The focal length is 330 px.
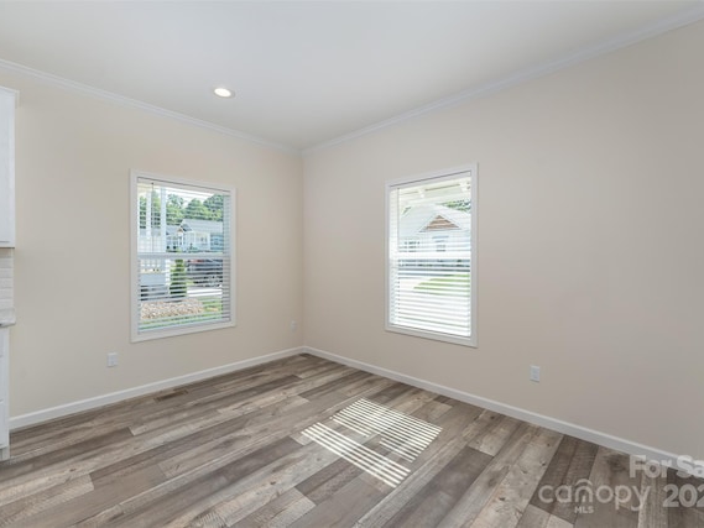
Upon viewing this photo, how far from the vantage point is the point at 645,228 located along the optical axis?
2.13 metres

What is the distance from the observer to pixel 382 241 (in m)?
3.76

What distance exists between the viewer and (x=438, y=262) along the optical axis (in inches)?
130

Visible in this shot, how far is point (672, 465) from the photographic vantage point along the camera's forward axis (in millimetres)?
2032

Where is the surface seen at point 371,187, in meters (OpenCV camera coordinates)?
(0.24, -0.90, 3.86)

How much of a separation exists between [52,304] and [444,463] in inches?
131

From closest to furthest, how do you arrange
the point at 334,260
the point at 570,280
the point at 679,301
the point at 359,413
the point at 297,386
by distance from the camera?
the point at 679,301, the point at 570,280, the point at 359,413, the point at 297,386, the point at 334,260

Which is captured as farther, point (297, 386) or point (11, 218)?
point (297, 386)

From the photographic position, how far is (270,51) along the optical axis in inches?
95.5

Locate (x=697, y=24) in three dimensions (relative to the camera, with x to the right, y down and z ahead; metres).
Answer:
(2.13, -1.48, 1.96)

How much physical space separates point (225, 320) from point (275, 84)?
2.62 metres

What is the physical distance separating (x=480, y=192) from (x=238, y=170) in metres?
2.79

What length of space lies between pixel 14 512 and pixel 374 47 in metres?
3.53

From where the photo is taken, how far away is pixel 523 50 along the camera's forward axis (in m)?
2.37

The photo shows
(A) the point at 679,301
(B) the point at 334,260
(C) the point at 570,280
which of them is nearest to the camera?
(A) the point at 679,301

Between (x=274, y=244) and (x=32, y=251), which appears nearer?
(x=32, y=251)

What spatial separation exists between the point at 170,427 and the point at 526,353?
116 inches

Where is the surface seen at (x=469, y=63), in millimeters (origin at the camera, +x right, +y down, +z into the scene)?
(923, -1568, 2551)

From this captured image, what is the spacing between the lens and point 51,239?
9.27ft

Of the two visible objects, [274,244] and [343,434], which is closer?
[343,434]

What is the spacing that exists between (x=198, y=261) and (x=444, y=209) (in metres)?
2.75

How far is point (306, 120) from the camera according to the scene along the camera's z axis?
143 inches

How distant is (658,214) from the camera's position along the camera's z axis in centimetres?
208
